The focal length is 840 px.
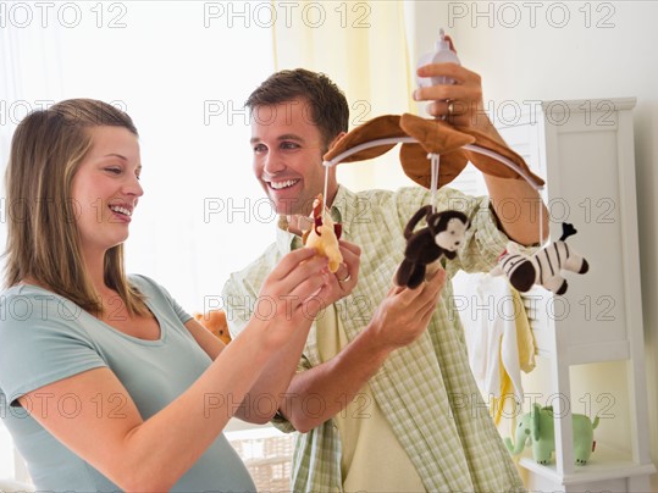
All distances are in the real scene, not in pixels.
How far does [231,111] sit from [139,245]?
0.64 metres

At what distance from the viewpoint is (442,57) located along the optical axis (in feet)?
3.46

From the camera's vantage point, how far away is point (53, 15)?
309 cm

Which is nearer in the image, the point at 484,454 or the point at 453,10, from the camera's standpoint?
the point at 484,454

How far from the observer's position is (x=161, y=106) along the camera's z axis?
3273 mm

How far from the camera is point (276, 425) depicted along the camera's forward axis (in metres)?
1.60

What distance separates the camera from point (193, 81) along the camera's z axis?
3.31 meters

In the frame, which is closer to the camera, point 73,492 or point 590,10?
point 73,492

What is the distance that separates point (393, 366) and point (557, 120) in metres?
0.93

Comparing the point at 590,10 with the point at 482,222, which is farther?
the point at 590,10

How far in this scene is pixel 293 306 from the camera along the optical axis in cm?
118

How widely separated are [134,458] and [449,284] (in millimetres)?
769

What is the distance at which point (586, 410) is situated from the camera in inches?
93.3

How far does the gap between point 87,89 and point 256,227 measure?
0.86 metres

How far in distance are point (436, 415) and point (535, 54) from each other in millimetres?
1507

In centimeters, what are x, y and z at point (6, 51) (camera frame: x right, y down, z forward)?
(-115, -70, 300)

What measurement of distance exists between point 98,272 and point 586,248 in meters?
1.30

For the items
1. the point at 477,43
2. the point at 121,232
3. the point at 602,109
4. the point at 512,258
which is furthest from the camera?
the point at 477,43

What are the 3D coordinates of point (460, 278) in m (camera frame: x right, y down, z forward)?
(0.44, 0.11, 2.79)

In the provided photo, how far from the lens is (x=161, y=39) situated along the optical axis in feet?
10.7

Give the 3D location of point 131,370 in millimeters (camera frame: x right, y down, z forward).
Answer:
(-288, 180, 1224)

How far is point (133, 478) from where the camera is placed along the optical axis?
107cm

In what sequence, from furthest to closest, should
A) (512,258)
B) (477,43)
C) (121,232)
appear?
(477,43) → (121,232) → (512,258)
